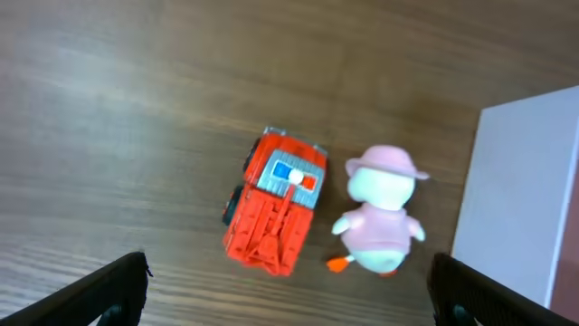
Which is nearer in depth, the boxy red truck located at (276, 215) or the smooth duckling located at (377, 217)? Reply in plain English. The boxy red truck is the nearer one.
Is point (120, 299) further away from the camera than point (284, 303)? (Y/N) N.
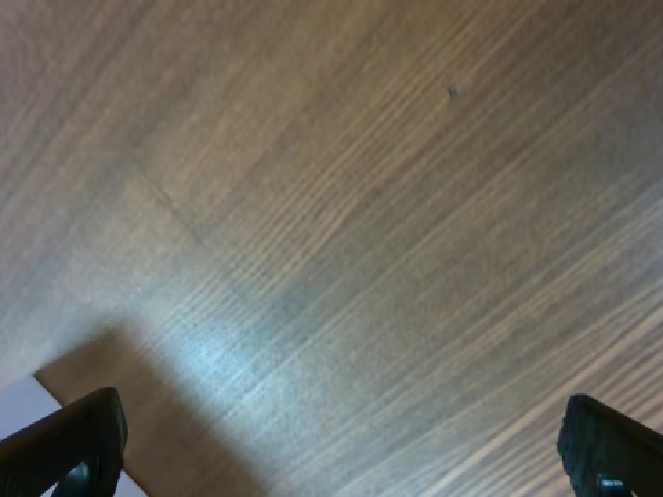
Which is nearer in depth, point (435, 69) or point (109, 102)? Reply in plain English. Point (435, 69) is the nearer one.
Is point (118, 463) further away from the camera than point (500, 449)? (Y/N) N.
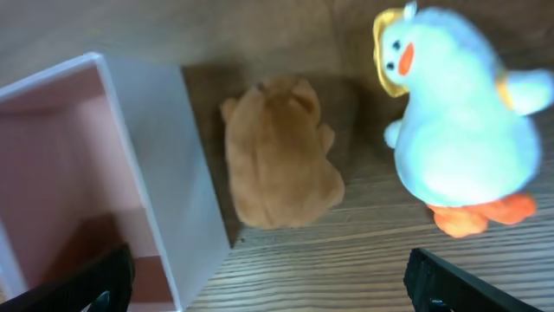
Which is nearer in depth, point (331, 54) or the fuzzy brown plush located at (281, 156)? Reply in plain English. The fuzzy brown plush located at (281, 156) is the nearer one.
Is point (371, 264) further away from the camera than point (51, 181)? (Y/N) N.
